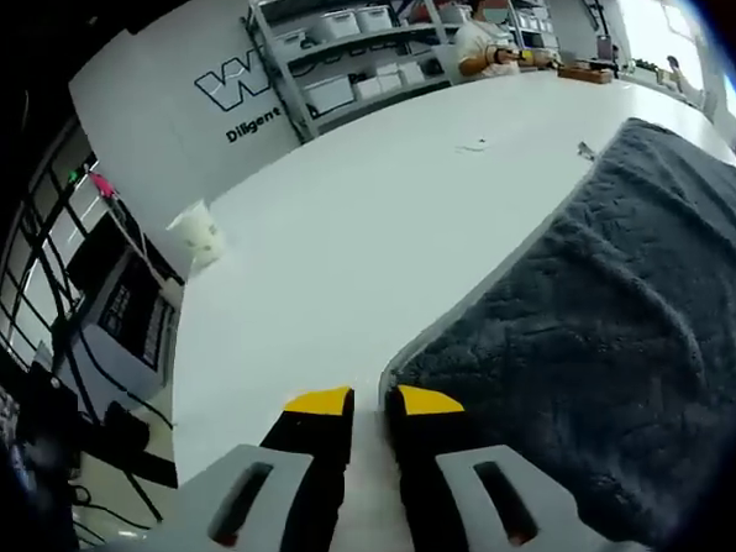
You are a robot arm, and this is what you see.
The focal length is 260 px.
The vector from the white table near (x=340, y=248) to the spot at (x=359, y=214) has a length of 0.06 m.
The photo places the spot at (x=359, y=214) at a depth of 0.29 m.
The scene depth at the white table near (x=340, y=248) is 0.25 m.
